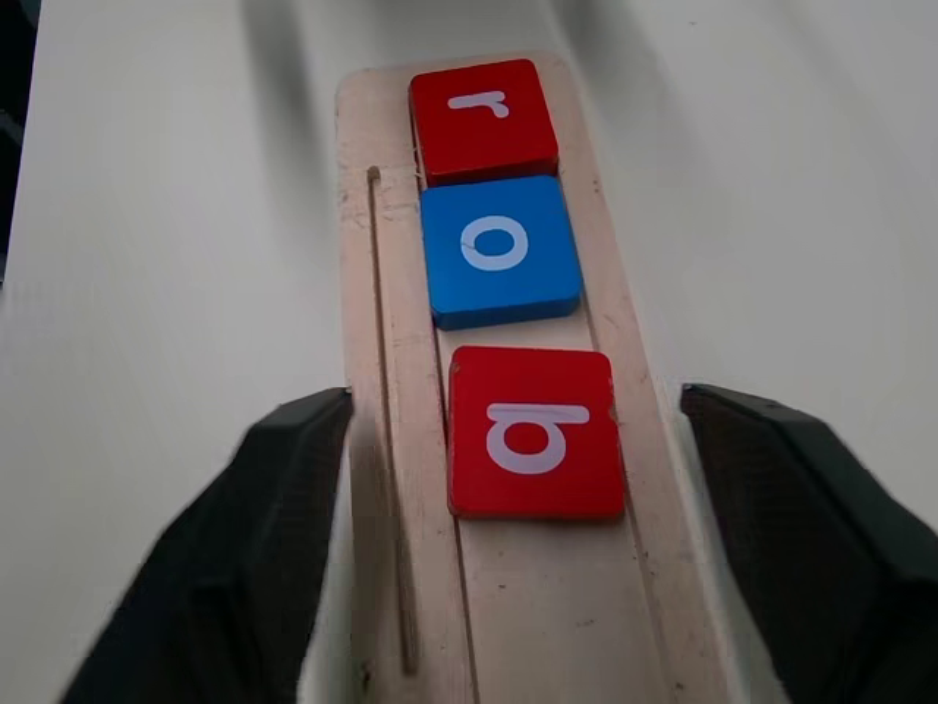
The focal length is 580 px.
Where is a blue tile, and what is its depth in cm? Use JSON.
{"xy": [500, 250], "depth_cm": 10.8}
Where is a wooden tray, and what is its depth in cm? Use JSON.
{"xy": [513, 612], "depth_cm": 9.2}
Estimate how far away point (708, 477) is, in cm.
9.8
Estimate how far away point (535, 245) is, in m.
0.109
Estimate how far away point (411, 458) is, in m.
0.101
